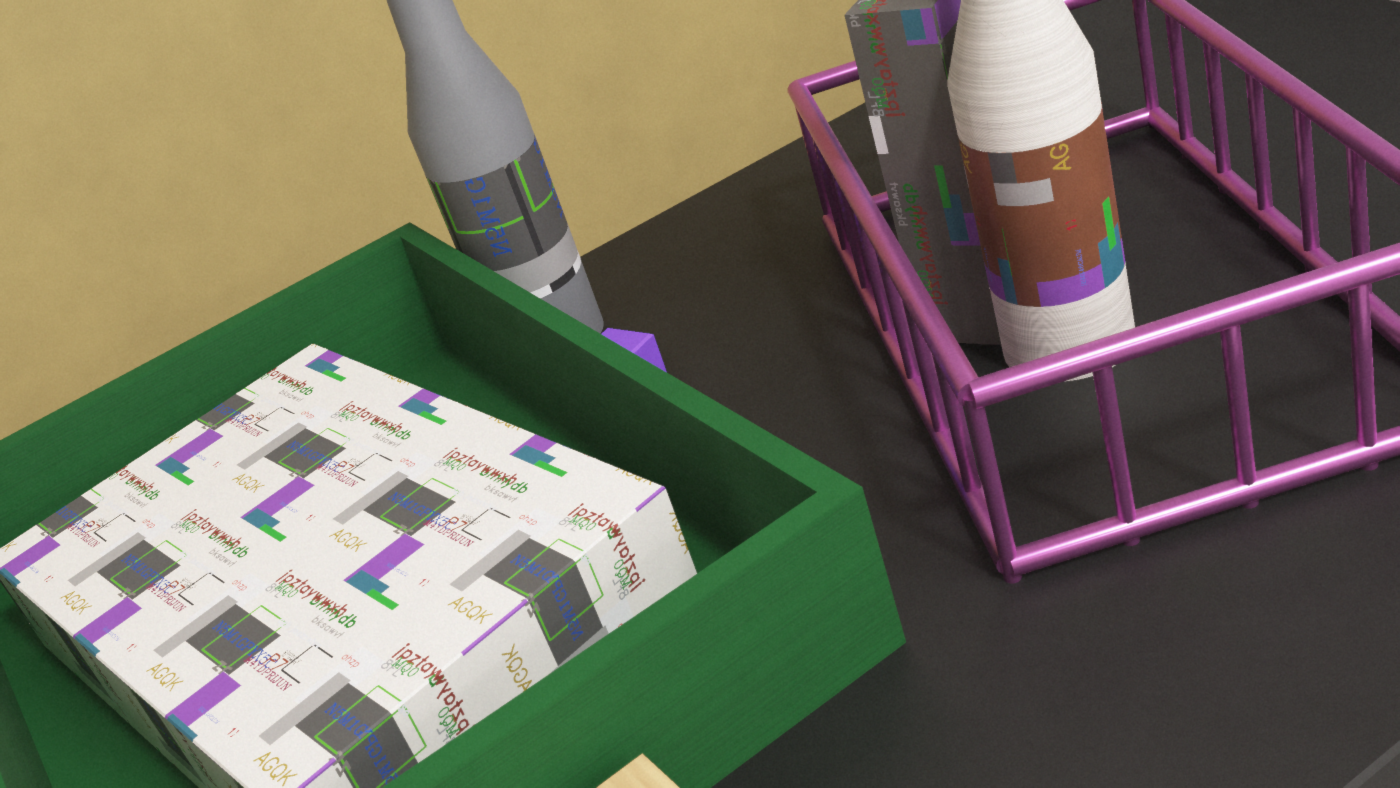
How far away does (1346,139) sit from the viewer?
606 millimetres

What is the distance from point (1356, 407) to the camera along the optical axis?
0.563 m

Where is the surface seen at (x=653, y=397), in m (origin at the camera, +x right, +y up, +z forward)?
(-0.019, -0.001, 0.625)

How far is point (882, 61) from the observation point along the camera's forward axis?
65.1cm

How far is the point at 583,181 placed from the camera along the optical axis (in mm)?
1256

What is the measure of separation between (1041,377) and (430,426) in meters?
0.284

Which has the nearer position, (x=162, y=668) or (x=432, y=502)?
(x=162, y=668)

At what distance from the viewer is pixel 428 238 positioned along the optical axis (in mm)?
815

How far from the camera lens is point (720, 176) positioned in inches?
52.12

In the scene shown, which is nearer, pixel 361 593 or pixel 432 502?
pixel 361 593

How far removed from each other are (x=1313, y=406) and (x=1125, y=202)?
0.206 metres

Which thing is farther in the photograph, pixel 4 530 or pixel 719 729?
pixel 4 530

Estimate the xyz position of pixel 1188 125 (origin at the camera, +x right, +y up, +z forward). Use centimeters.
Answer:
(25.7, 14.1, 79.8)

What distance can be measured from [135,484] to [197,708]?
0.189 m

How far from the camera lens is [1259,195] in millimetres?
722

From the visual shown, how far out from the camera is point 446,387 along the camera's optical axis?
825mm

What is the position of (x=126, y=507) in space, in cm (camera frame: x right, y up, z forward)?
(-26.3, -5.2, 69.8)

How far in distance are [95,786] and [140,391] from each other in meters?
0.224

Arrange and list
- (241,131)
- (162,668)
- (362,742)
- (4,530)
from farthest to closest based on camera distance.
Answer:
(241,131) > (4,530) > (162,668) > (362,742)

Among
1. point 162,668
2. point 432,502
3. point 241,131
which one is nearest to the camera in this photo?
point 162,668

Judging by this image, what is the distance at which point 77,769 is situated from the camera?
641mm

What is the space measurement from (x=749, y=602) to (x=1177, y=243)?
345 mm

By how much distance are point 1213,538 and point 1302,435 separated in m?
0.069
